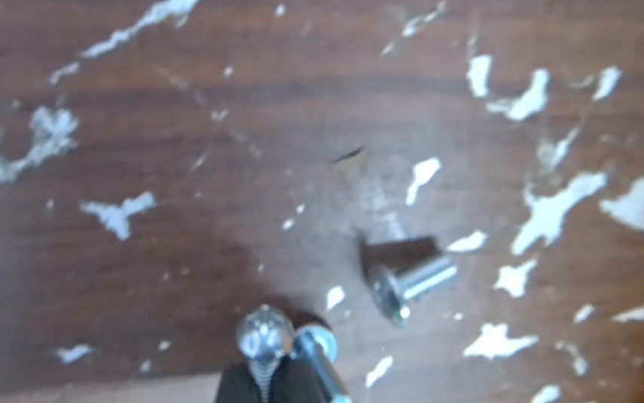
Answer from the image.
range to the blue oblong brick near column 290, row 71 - Blue oblong brick not found
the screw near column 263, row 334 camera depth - 10 cm
